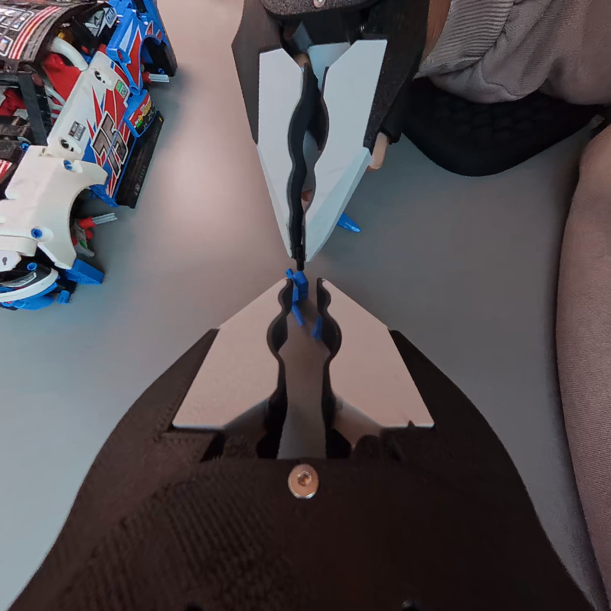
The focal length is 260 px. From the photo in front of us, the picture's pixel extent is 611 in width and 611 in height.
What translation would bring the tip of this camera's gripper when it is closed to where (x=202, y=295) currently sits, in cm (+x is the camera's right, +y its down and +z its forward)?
(-7.1, 0.8, 2.5)

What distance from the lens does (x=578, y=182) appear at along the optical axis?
0.191 meters

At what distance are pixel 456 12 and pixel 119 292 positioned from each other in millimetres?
296

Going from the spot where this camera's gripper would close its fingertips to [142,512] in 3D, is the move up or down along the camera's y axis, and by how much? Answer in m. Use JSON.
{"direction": "down", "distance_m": 0.051}

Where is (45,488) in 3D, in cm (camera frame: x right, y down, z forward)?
(-14.2, 10.0, 14.0)

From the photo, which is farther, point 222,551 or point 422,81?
point 422,81

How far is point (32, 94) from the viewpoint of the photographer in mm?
150

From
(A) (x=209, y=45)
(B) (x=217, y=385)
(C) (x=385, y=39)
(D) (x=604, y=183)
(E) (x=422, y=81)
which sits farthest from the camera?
(A) (x=209, y=45)

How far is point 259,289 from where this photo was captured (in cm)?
17.9

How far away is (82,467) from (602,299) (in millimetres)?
317

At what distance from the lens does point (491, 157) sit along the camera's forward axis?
0.200 metres

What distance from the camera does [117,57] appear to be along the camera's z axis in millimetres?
187

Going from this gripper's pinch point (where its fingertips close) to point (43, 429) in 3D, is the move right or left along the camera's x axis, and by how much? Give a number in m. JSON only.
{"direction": "left", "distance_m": 0.152}

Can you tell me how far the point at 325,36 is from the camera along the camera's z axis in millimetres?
127

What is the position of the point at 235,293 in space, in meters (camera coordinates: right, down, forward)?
(-0.049, -0.009, 0.178)

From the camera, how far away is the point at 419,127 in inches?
8.38

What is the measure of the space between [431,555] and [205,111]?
12.21 inches

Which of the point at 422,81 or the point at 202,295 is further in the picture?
the point at 422,81

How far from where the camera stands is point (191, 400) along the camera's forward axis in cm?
6.9

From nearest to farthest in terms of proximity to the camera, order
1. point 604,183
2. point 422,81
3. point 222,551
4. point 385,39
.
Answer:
point 222,551
point 385,39
point 604,183
point 422,81

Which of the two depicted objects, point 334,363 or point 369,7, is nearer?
point 334,363

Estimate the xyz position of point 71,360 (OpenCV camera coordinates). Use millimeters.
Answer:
(-148, 35, 162)

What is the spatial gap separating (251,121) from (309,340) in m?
0.130

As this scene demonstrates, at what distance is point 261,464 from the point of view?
5.2 cm

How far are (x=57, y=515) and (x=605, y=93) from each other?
468 mm

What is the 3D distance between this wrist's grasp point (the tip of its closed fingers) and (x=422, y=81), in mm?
227

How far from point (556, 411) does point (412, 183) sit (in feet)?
0.608
